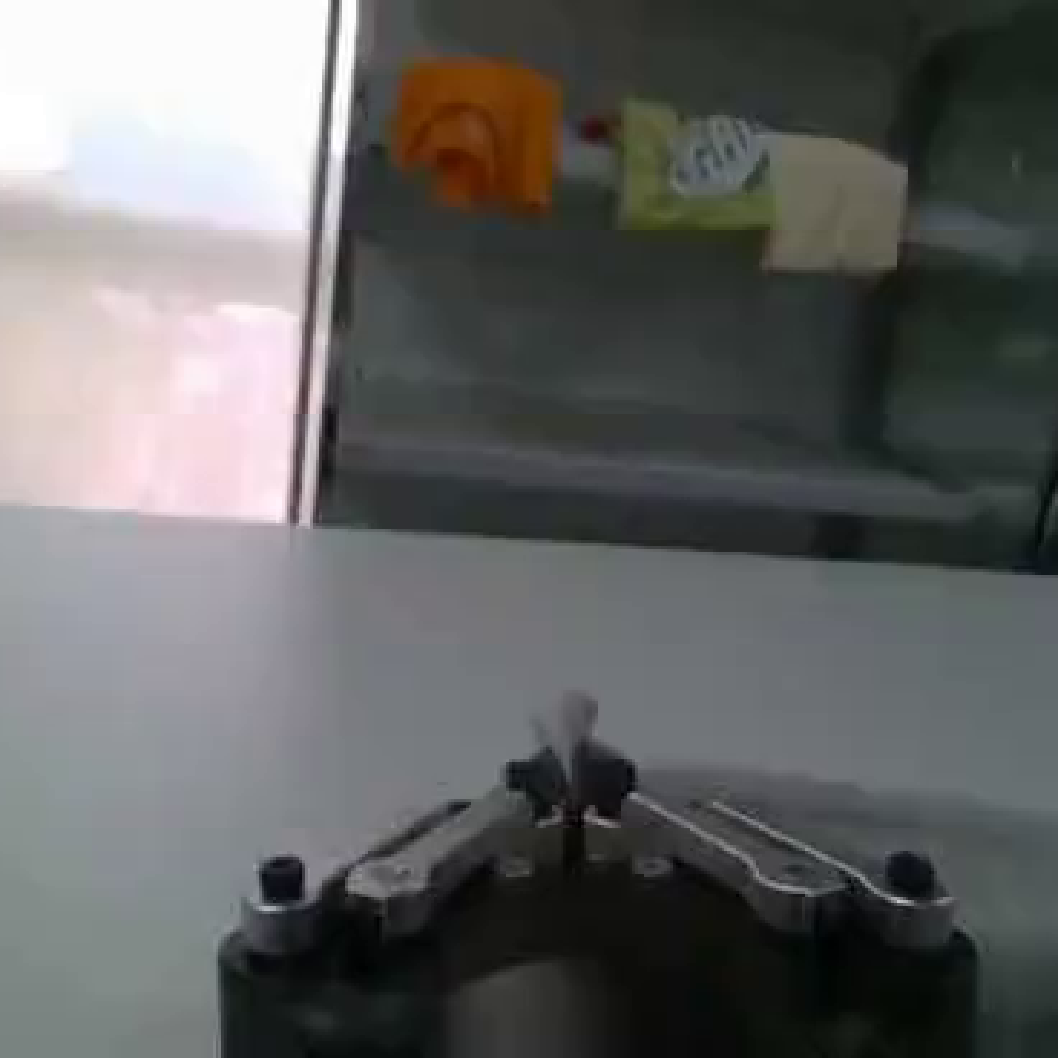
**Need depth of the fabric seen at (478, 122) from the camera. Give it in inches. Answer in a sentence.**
Relative to the camera, the fabric seen at (478, 122) sits at a depth of 40.2 inches.

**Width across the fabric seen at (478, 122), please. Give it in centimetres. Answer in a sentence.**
The real width of the fabric seen at (478, 122) is roughly 18.1 centimetres.

